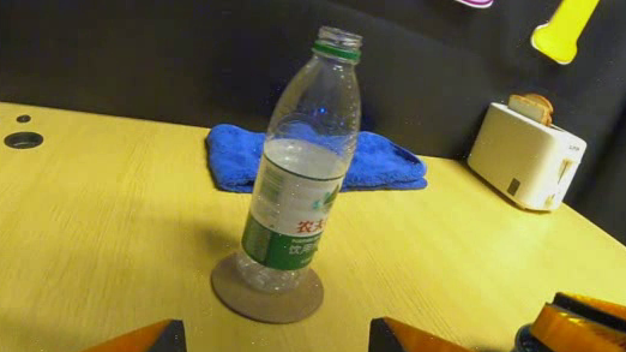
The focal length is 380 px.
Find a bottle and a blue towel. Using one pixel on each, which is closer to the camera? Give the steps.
Bottle: pixel (314, 124), depth ≈ 24.0 cm
Blue towel: pixel (384, 169), depth ≈ 58.2 cm
Compare the depths: 24.0 < 58.2
Answer: bottle
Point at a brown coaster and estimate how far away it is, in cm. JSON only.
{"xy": [277, 308], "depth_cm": 29.1}
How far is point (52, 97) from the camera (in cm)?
55.0
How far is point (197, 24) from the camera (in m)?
0.530
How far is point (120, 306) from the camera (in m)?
0.261
